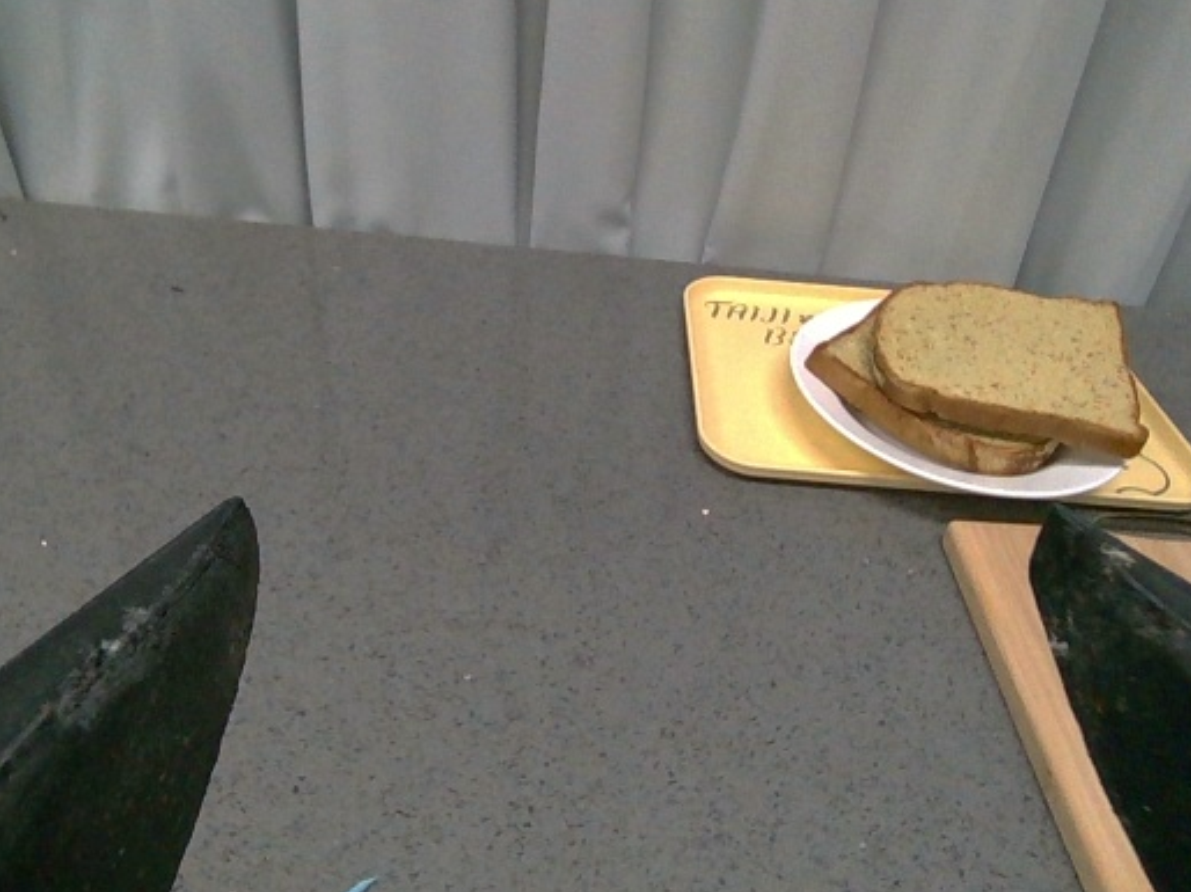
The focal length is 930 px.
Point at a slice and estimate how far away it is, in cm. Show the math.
Position in the image: (978, 355)
Edge pixels: (874, 344), (1133, 382)
Size in the image = √((1133 - 874)² + (382 - 344)²) = 262 px
Physical size ≈ 14.6 cm
Depth = focal length × physical size / size in the image = 930 × 14.6 / 262 = 51.8 cm
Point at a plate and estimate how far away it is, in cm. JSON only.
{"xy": [1076, 471], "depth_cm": 51.6}
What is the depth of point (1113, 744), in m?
0.09
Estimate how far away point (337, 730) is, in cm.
38.3
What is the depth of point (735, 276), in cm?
74.5
